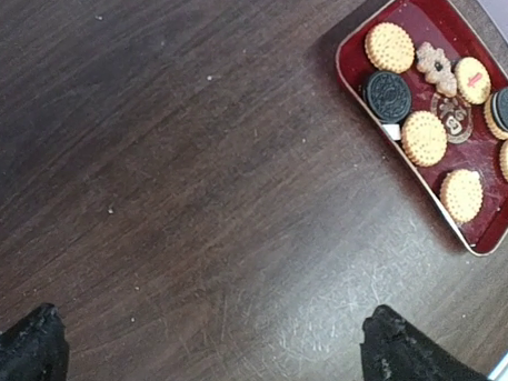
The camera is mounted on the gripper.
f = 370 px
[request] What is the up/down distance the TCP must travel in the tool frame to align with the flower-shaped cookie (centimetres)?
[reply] 2.4 cm up
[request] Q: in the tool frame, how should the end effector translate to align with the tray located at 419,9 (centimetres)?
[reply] 20.8 cm right / 7.2 cm up
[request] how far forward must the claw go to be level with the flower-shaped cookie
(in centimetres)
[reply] around 24.4 cm
